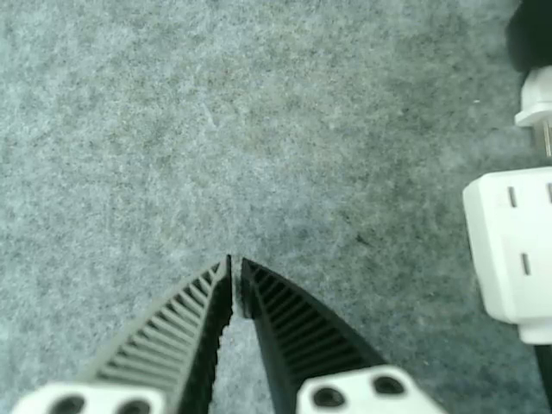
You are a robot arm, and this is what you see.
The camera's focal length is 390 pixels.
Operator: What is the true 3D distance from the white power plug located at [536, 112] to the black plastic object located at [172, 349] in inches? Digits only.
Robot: 5.7
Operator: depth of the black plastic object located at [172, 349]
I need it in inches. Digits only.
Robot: 3.4
